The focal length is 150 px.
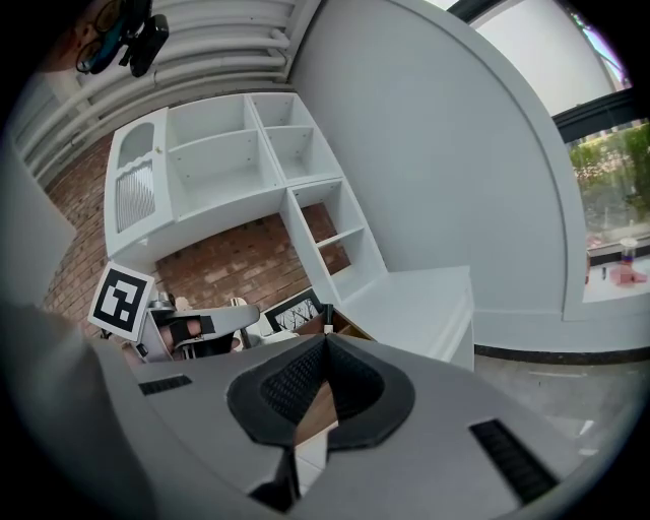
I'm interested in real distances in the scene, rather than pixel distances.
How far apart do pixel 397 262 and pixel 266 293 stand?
0.79 m

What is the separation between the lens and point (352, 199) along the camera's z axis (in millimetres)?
673

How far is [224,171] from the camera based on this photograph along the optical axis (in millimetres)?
648

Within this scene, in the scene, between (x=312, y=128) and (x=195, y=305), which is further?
(x=312, y=128)

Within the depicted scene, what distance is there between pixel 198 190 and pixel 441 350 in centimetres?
109.7

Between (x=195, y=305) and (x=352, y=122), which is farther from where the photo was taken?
(x=352, y=122)

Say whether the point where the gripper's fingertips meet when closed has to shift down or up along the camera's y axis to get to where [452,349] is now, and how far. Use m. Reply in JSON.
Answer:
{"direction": "down", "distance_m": 0.183}

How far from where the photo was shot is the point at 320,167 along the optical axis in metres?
0.74

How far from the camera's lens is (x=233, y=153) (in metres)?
0.58

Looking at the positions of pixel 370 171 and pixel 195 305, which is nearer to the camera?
pixel 195 305

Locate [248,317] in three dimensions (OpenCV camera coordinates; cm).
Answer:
(-9.8, 7.3, 17.3)

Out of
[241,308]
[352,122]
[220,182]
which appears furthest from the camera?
[352,122]

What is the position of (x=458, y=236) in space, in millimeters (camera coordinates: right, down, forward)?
(612, -106, 582)

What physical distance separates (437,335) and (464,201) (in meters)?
0.59

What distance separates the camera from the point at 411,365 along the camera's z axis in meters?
0.06

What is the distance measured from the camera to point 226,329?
0.483 feet

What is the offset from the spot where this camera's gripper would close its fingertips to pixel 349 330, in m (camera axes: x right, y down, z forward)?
(0.046, 0.068, 0.137)

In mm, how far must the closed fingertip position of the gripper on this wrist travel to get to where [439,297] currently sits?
431

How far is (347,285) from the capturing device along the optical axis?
761 mm

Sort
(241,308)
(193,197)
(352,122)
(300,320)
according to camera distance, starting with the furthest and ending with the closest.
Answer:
(352,122)
(193,197)
(300,320)
(241,308)

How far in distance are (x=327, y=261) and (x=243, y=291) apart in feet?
1.61

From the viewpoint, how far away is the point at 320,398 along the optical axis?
0.507 feet

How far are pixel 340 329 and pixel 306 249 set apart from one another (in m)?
0.42

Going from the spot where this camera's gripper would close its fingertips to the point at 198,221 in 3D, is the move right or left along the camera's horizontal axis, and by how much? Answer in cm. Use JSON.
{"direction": "left", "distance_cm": 45.4}

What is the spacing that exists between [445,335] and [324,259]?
704mm

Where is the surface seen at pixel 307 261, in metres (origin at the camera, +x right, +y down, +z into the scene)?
(-0.088, 0.012, 0.677)

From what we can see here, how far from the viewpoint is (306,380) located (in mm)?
80
